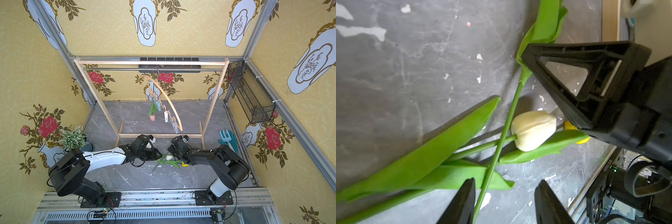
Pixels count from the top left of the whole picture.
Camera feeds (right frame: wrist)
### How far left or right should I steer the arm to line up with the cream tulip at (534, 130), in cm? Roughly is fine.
3 cm right

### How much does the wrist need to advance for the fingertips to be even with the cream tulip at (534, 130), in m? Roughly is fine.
~0.06 m

